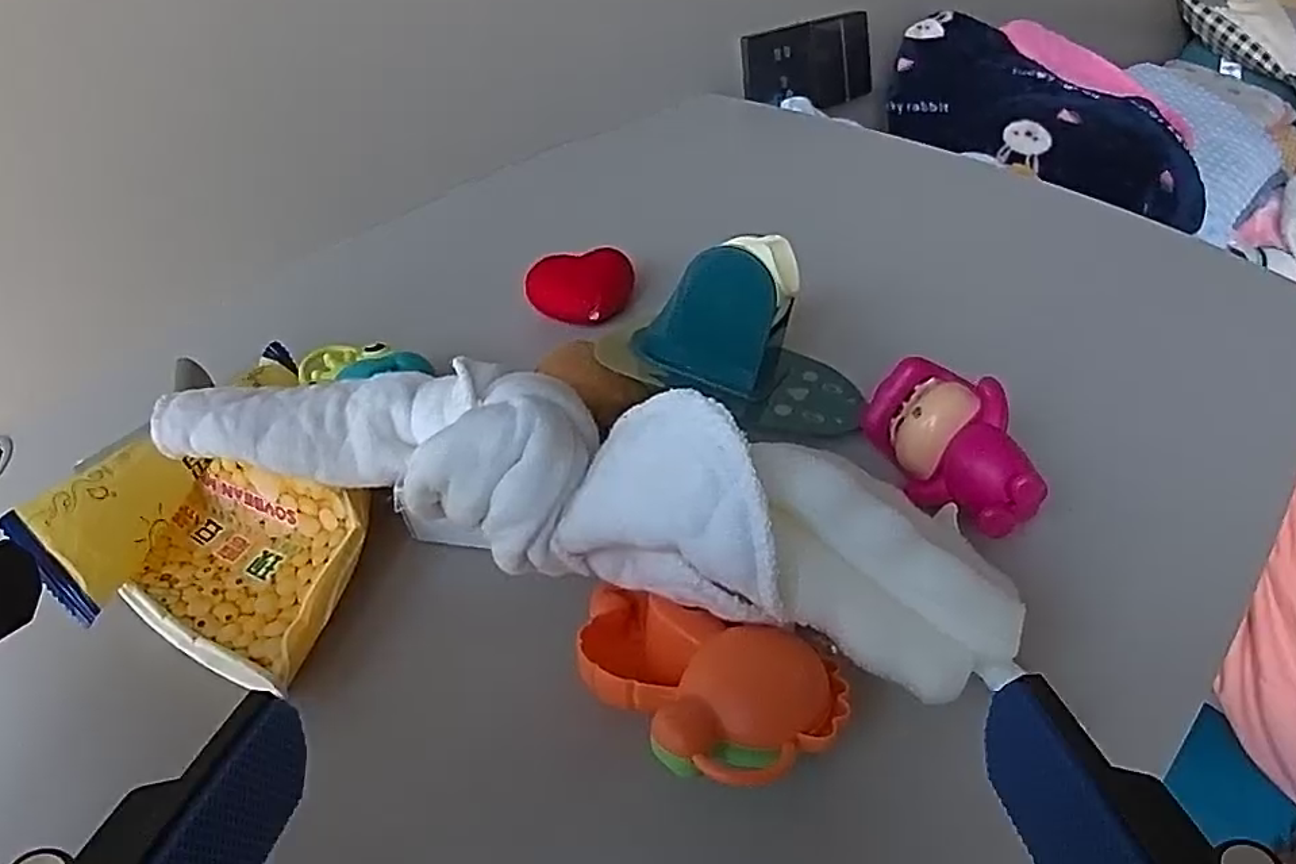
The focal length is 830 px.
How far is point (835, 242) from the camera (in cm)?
39.8
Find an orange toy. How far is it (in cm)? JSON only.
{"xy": [735, 698], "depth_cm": 18.2}
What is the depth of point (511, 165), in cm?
53.3
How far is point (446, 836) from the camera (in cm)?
18.8
